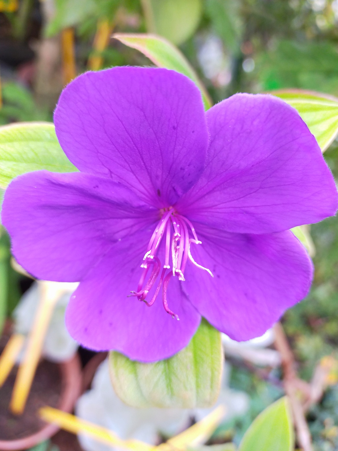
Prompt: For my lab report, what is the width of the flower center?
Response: The flower center is approximately 1.9 cm in width.

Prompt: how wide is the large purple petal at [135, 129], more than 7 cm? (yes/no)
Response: no

